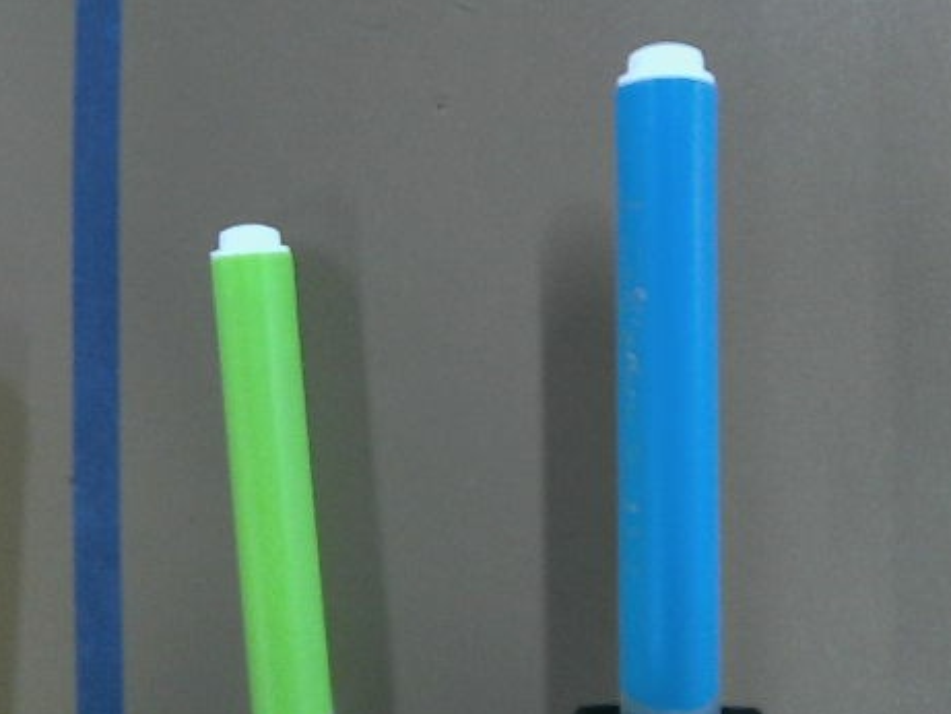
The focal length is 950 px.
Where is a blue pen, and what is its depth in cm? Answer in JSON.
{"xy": [665, 91], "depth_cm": 13.5}
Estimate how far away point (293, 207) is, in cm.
20.0
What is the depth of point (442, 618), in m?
0.193
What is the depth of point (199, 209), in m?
0.201
